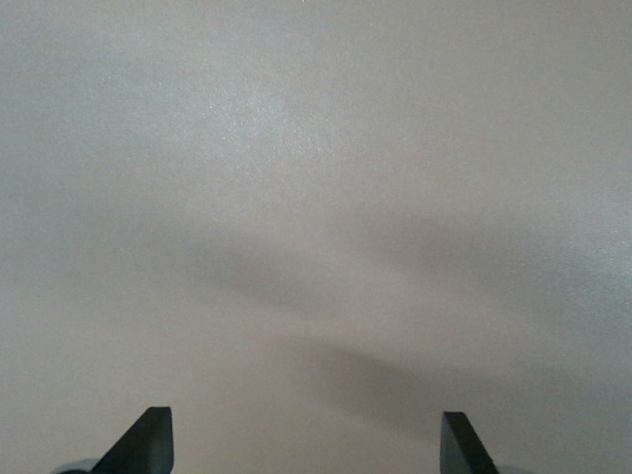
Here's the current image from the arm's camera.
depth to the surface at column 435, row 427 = 0.262 m
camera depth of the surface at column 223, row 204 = 0.265 m
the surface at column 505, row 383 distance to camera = 0.253 m
